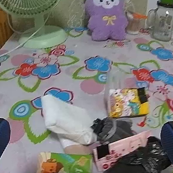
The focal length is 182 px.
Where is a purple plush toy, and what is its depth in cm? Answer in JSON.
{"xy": [106, 13], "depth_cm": 58.8}
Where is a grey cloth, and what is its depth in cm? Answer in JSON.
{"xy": [109, 127], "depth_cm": 25.5}
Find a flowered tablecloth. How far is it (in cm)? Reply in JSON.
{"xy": [52, 85], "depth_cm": 40.6}
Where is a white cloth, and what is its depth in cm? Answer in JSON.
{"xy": [66, 121], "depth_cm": 24.9}
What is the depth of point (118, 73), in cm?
43.4
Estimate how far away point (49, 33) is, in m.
0.616
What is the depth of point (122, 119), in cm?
27.6
